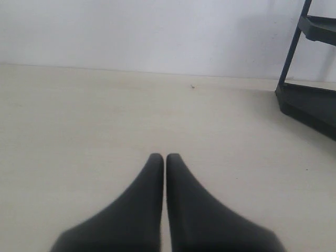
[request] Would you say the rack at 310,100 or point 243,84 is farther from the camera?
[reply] point 243,84
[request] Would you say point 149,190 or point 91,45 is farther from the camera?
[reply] point 91,45
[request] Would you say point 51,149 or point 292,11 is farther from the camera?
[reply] point 292,11
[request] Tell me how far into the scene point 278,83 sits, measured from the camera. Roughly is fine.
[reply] roughly 639 mm
